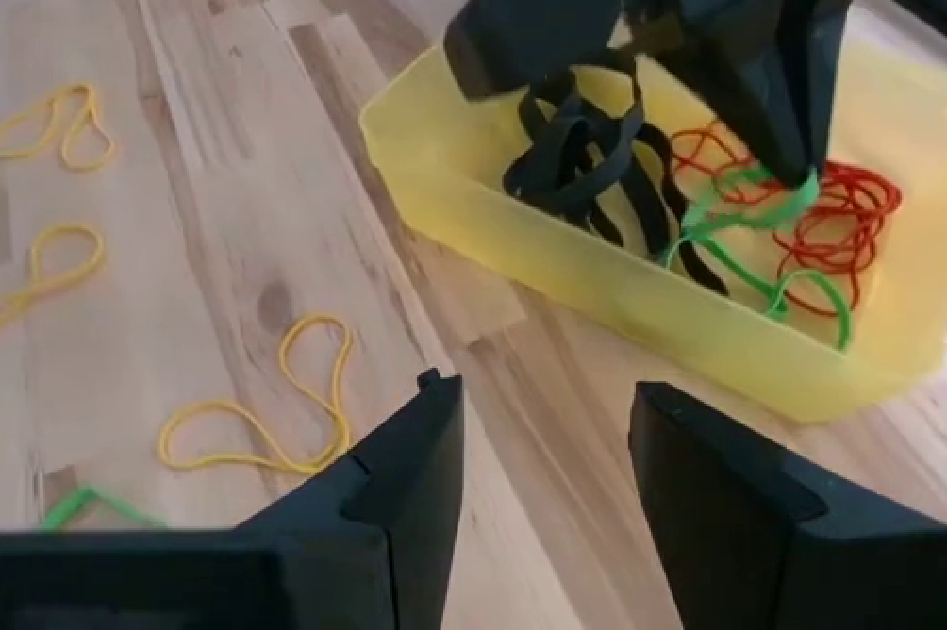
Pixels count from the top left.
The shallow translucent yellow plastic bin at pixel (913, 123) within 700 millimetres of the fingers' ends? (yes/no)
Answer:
Yes
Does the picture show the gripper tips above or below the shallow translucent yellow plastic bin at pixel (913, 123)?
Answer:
Below
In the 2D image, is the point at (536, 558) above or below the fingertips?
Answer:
Below
